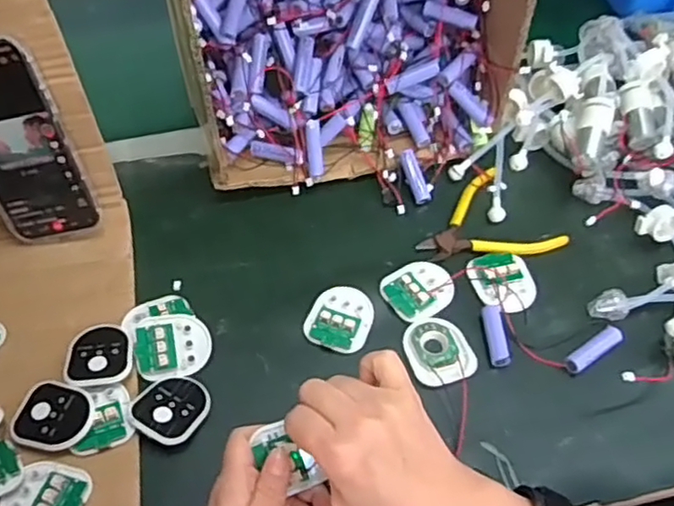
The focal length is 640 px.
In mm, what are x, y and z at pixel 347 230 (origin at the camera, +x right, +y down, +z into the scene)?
(8, -19, 596)

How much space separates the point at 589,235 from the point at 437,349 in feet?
0.594

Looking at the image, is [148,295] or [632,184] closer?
[148,295]

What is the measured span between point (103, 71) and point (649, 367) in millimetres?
623

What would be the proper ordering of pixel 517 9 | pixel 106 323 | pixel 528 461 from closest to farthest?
pixel 528 461 → pixel 106 323 → pixel 517 9

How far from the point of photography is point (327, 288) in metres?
0.548

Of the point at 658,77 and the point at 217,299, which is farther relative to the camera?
the point at 658,77

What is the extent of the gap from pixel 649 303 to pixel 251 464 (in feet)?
1.125

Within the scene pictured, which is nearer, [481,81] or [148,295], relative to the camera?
[148,295]

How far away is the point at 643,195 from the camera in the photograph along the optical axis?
1.946 feet

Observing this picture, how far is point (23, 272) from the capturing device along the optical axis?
1.747 feet

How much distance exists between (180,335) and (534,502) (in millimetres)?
281

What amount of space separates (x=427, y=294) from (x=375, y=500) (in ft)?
0.744

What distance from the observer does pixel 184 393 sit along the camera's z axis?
47.1 centimetres

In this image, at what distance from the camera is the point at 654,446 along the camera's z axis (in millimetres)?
463

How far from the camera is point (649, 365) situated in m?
0.512

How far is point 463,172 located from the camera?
0.617m

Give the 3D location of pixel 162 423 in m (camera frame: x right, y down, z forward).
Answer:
(-0.125, 0.123, 0.447)

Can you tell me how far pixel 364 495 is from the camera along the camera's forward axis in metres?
0.335

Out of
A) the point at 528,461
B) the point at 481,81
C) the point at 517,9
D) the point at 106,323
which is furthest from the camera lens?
the point at 481,81

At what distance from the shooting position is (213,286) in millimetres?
546

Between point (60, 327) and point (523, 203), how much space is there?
0.414 meters

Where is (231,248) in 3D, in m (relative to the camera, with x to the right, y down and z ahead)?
(-0.095, -0.003, 0.577)
